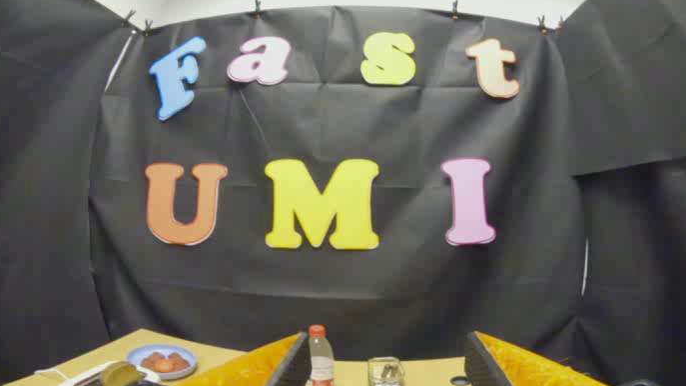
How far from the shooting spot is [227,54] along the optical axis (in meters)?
1.067

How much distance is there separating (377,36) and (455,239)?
2.837 ft

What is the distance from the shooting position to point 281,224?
1.005 meters

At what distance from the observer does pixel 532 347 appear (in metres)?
0.862

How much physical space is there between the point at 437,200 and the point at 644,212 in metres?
0.649

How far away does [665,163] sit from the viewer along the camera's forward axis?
1.646 feet

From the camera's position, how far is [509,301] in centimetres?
92.1

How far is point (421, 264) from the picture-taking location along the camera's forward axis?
0.968 meters

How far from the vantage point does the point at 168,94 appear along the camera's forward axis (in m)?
1.052

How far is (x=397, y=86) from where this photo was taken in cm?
103.0

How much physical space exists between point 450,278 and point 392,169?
0.445 m

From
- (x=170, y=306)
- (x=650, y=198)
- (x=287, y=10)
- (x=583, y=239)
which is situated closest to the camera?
(x=650, y=198)

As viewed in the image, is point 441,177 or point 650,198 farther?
point 441,177

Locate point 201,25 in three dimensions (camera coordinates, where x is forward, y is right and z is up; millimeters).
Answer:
(1092, -649, 802)

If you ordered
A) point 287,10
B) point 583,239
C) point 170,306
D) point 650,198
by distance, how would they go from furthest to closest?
1. point 287,10
2. point 170,306
3. point 583,239
4. point 650,198

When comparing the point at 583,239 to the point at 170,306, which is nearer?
the point at 583,239

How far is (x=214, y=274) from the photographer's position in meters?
0.980

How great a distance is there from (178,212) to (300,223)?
1.438ft

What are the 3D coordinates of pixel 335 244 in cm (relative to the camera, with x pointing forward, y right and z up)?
(99.6, -2.8, -18.3)

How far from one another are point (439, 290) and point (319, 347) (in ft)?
1.720

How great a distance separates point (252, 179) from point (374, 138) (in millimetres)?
424

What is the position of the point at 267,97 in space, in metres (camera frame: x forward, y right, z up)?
(1.039, -0.270, 0.369)

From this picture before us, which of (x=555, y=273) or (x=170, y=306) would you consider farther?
(x=170, y=306)
